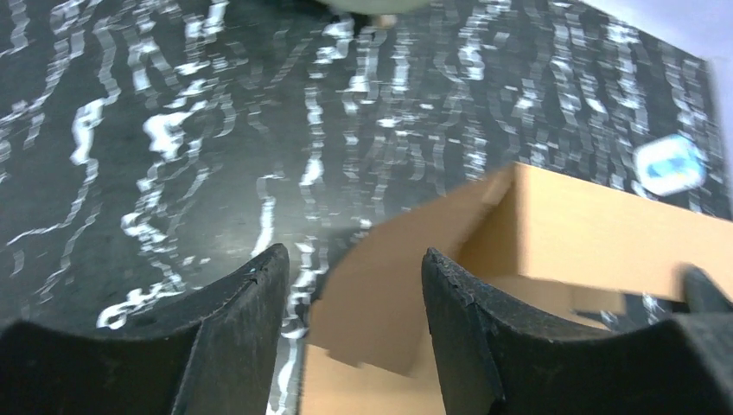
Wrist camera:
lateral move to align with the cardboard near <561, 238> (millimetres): right 107
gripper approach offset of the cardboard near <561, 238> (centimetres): 3.1
